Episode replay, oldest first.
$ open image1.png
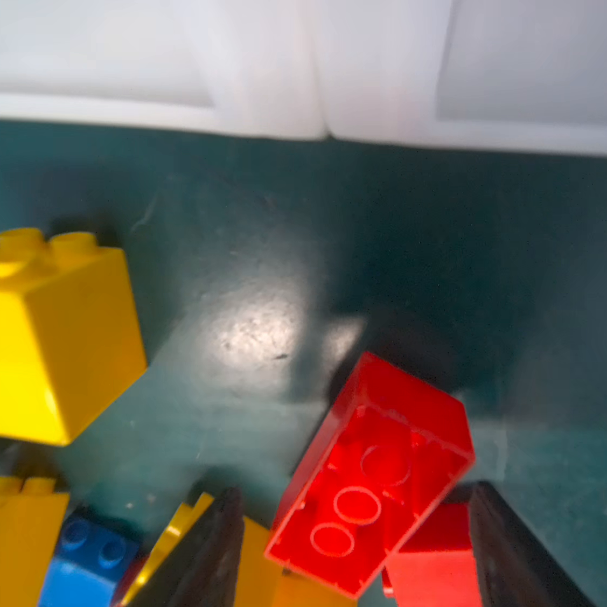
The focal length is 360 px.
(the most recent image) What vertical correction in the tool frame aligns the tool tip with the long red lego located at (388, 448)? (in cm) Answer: Up by 1.5 centimetres
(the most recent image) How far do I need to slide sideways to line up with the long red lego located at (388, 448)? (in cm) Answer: Right by 1.2 centimetres
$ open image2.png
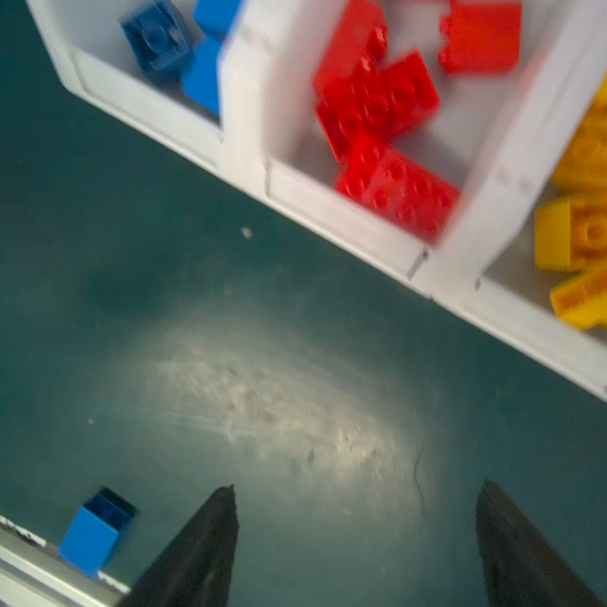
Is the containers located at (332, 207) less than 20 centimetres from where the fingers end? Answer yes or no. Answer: Yes
